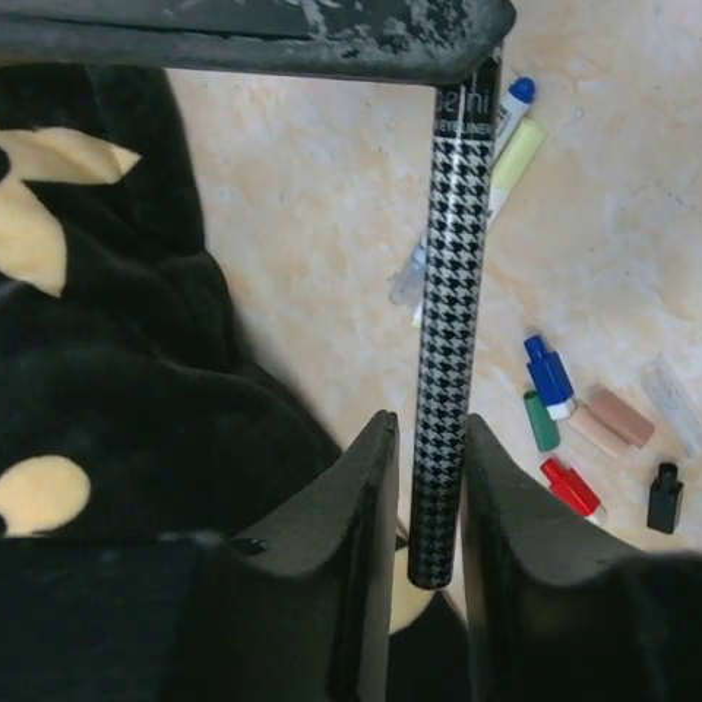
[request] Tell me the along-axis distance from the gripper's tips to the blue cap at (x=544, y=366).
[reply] That'd be 10.7 cm.
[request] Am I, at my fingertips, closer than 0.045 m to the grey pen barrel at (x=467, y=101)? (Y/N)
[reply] N.
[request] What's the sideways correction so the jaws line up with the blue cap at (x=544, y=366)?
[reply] Roughly 5.5 cm right.
